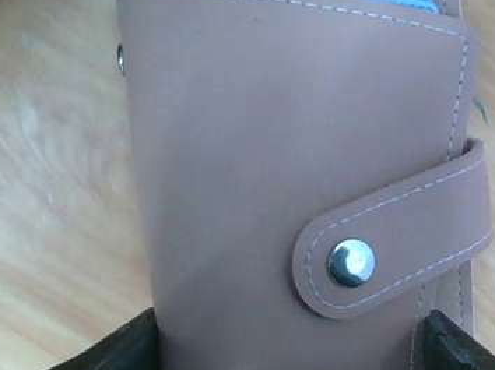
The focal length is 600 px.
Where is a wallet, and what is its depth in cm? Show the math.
Pixel: (309, 172)
Edges: (146, 249), (490, 215)
Size in pixels = sqrt((490 - 146)^2 + (249 - 215)^2) = 346 px
Actual size: about 7.4 cm
Distance = focal length * actual size / size in pixels = 600 * 7.4 / 346 = 12.8 cm
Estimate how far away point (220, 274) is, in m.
0.121
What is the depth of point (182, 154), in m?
0.119
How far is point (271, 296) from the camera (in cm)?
12.1
